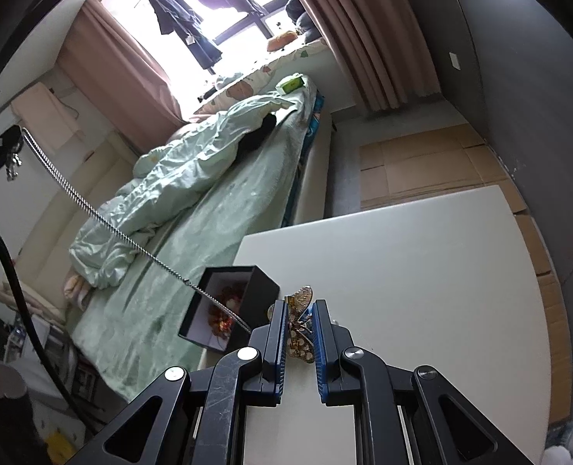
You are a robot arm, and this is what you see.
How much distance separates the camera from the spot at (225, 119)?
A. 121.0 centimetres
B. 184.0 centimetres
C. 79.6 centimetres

C.

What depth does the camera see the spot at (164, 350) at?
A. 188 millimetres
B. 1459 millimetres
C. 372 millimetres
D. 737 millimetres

C.

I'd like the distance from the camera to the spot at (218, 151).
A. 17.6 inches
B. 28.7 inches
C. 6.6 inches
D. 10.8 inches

B.

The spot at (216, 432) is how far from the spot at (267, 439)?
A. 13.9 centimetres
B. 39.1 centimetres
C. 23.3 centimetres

C.

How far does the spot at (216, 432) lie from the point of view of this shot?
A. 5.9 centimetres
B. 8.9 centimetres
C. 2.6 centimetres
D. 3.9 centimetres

D.

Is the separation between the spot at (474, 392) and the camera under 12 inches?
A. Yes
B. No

A.

